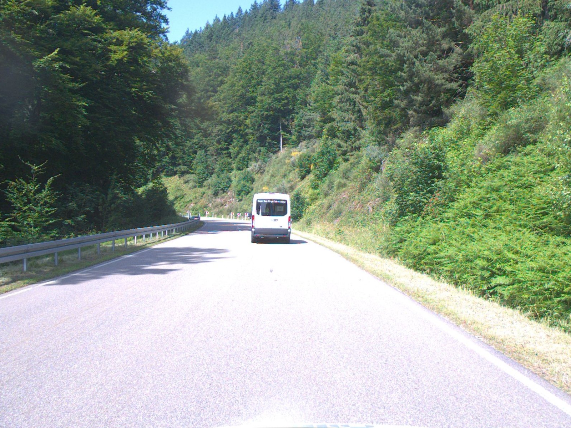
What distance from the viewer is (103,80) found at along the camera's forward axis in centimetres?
4297

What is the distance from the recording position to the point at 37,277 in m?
13.7

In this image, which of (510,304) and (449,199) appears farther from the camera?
(449,199)

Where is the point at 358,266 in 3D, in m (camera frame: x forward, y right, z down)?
(17.26, 2.19, 1.49)

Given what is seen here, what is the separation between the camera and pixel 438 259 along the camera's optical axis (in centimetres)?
1666

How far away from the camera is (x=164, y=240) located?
30.5m

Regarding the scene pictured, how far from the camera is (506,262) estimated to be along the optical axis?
41.1 feet

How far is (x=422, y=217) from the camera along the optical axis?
2144 cm

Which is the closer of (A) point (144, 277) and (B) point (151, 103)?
(A) point (144, 277)

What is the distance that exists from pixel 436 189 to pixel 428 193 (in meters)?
0.36

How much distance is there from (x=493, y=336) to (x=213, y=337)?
356 cm

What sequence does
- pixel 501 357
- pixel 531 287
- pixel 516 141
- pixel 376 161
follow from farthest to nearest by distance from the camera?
1. pixel 376 161
2. pixel 516 141
3. pixel 531 287
4. pixel 501 357

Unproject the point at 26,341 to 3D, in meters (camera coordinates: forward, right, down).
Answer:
(7.03, -3.12, 1.47)

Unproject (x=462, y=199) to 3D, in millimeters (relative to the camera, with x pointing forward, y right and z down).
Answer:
(20835, 6431, -517)

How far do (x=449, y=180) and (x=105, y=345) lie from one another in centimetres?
1677

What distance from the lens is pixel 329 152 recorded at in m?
74.3

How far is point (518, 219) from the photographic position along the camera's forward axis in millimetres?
15642

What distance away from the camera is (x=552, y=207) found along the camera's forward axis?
40.1 feet

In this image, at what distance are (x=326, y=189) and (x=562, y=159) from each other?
48.6m

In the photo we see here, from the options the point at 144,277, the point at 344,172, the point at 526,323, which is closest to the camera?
the point at 526,323

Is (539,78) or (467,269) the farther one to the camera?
(539,78)

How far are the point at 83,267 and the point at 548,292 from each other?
475 inches

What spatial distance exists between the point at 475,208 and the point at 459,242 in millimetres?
2948
